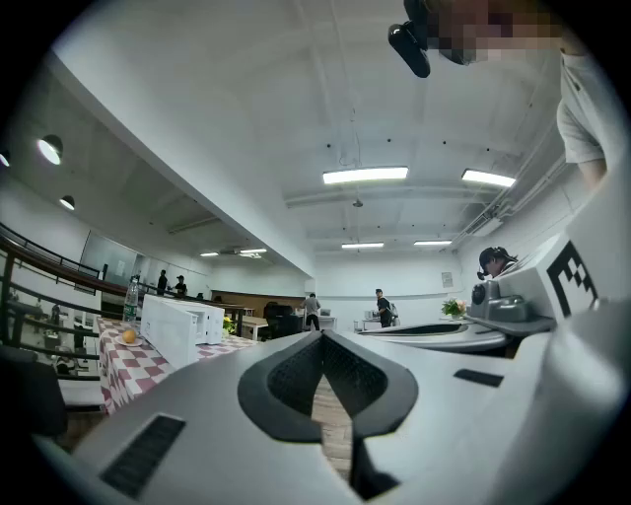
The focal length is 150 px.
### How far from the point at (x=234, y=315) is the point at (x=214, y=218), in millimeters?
approx. 3185 mm

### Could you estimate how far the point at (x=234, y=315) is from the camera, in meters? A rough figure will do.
approx. 2.01 m

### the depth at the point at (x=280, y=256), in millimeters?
approx. 3387 mm

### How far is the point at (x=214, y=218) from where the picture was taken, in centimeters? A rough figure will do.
approx. 377 cm

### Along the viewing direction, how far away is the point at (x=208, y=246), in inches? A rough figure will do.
approx. 205 in

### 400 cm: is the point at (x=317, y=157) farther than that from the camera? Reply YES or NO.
NO

